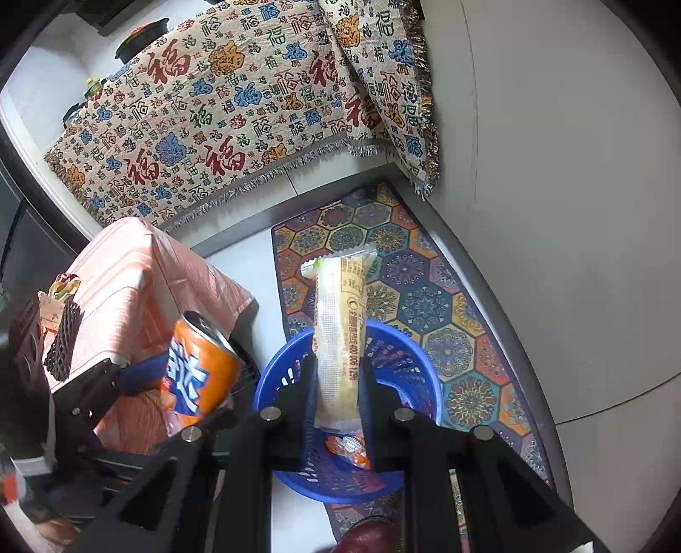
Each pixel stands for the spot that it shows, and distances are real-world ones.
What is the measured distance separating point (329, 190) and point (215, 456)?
92.2cm

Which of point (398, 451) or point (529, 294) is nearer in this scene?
point (398, 451)

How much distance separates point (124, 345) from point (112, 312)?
44 mm

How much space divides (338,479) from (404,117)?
2.211ft

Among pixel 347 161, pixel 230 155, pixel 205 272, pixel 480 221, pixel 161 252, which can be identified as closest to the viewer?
pixel 161 252

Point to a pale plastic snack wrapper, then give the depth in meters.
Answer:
(338, 336), 0.124 meters

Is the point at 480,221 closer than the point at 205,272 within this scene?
Yes

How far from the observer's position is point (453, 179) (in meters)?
0.46

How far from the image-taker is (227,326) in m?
0.56

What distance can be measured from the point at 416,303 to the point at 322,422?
0.57 m

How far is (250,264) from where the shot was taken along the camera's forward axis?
89.1 centimetres

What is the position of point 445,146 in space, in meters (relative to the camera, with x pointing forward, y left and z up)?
(0.421, -0.216, 0.289)

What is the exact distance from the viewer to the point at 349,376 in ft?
0.38

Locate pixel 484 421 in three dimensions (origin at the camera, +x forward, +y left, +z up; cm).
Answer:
(44.0, -31.6, -26.8)

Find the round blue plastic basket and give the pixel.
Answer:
[419,370]

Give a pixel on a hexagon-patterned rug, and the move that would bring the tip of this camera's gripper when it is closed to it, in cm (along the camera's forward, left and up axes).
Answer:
[408, 276], offset (55.2, -19.5, 8.3)

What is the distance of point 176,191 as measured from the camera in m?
0.68

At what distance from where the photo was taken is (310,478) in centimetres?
31.2

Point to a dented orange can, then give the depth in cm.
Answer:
[200, 374], 13.9 cm

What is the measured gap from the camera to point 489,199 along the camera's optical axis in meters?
0.37

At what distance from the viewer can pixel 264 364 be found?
66.8cm
